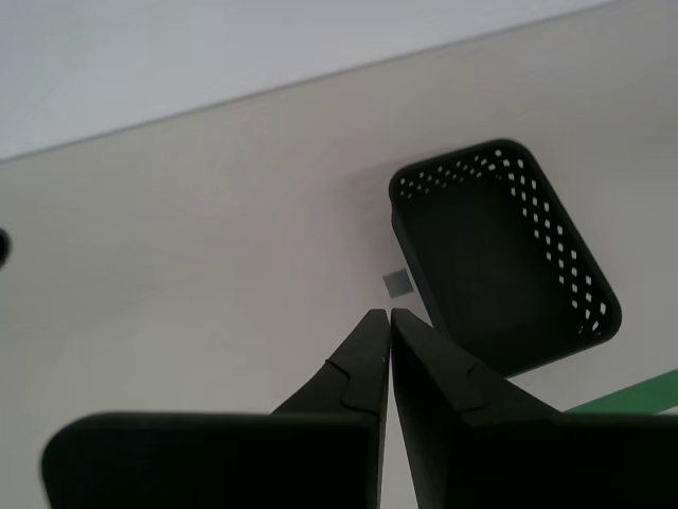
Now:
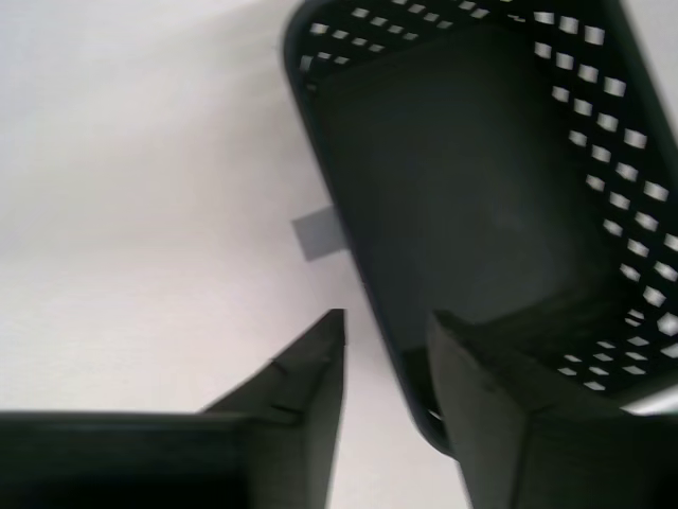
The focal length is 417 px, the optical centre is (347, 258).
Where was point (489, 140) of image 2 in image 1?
[489, 235]
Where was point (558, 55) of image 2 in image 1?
[522, 194]
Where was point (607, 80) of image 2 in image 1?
[543, 203]
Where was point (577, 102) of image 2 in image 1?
[534, 215]
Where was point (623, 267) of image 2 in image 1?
[572, 302]
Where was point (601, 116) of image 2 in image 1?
[545, 220]
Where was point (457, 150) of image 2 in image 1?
[472, 240]
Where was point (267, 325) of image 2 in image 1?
hidden
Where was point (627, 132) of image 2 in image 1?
[557, 226]
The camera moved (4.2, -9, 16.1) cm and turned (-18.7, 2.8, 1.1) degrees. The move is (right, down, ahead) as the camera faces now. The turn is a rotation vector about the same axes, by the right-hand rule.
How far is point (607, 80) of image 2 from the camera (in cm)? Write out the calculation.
Same point in image 1: (543, 203)
Lens distortion: small
With the camera's turn undone = (543, 203) rotated by (18.7, -2.8, -1.1) degrees = (535, 52)
Shift in x = 535 - 607 = -72 px
Pixels from centre = 535 - 347 = 188 px
Depth = (focal length · move right - pixels from centre · move ahead) / shift = (417 · 4.2 - 188 · 16.1) / (-72) = (1751.4 - 3026.8) / (-72) = -1275.4 / (-72) = 17.7 cm
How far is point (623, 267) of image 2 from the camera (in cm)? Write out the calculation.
Same point in image 1: (572, 302)
Lens distortion: small
With the camera's turn undone = (572, 302) rotated by (18.7, -2.8, -1.1) degrees = (550, 161)
Shift in y = 161 - 267 = -106 px
Pixels from centre = 161 - 258 = -97 px
Depth = (focal length · move down - pixels from centre · move ahead) / shift = (417 · (-9) - (-97) · 16.1) / (-106) = (-3753 - (-1561.7)) / (-106) = -2191.3 / (-106) = 20.7 cm
